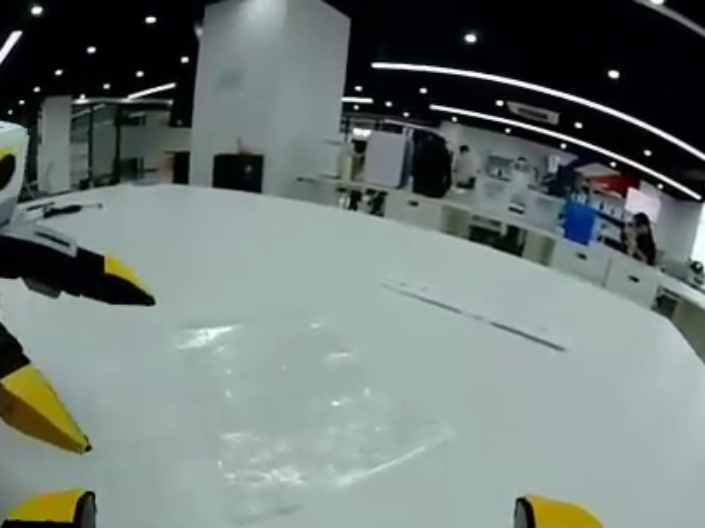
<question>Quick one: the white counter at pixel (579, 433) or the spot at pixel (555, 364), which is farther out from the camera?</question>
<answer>The spot at pixel (555, 364)</answer>
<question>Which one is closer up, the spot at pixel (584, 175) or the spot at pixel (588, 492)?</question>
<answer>The spot at pixel (588, 492)</answer>
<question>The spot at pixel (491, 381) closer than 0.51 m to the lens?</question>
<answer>Yep</answer>
